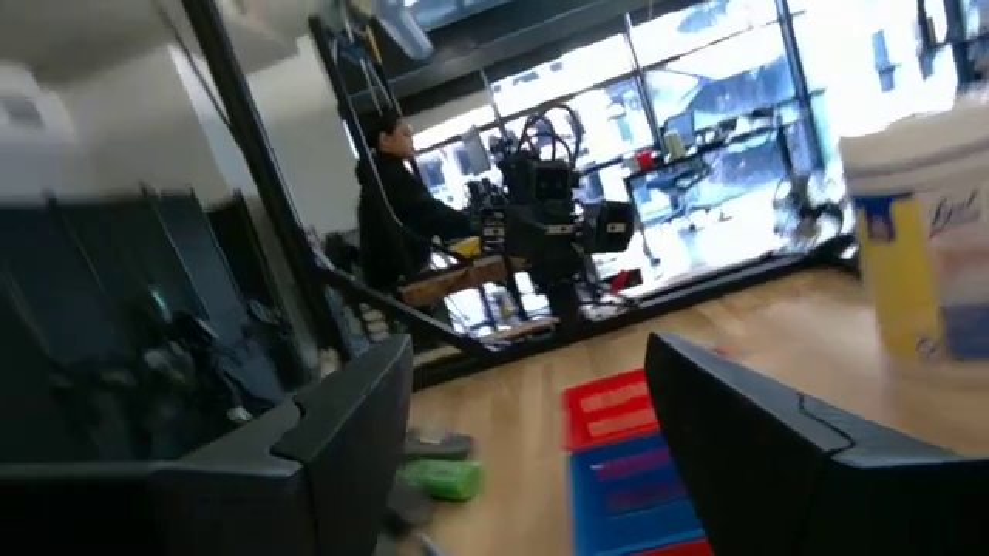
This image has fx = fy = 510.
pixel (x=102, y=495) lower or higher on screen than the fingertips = lower
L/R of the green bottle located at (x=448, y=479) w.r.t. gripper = left
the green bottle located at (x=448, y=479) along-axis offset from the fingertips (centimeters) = 27.9
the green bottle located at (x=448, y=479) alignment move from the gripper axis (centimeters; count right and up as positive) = [-5.2, -28.9]
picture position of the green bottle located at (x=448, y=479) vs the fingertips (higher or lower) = lower
